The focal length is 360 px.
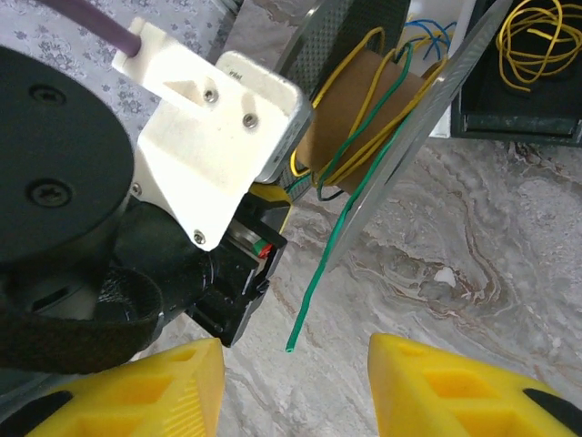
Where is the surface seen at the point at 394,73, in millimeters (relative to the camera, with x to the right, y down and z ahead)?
(59, -84, 204)

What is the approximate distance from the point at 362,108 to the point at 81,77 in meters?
0.570

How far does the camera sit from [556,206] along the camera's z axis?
1.090 ft

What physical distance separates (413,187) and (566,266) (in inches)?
6.47

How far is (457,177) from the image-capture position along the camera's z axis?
1.277ft

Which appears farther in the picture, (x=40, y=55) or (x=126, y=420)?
(x=40, y=55)

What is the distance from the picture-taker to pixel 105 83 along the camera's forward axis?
2.005 feet

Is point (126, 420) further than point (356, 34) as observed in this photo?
No

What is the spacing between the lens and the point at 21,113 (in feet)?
0.224

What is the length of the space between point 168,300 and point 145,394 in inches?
3.08

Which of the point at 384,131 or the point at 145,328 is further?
the point at 384,131

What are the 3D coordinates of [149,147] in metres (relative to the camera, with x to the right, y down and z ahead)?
(-0.060, -0.030, 0.148)

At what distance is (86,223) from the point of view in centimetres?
6.3

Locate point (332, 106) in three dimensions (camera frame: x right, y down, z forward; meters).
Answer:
(0.023, -0.065, 0.206)

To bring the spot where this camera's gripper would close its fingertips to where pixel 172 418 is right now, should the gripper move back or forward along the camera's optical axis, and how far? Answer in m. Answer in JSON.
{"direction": "back", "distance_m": 0.035}

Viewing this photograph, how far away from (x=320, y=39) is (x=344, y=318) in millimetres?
317

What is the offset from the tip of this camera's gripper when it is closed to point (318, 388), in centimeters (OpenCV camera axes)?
(2.9, 15.8, 31.2)

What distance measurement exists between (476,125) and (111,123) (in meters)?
0.366

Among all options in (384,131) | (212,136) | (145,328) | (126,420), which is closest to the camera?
(126,420)

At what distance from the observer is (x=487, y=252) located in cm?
35.2

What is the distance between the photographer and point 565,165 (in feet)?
1.109

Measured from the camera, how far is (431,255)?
38.1 cm

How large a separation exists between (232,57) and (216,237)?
0.073m

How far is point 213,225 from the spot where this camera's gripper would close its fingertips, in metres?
0.073

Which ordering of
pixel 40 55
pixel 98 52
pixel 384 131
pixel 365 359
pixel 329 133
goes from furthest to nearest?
pixel 98 52
pixel 40 55
pixel 365 359
pixel 329 133
pixel 384 131

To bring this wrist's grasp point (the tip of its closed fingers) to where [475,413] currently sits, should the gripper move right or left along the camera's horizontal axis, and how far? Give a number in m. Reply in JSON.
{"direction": "right", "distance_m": 0.029}

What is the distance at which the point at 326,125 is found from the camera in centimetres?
21.1
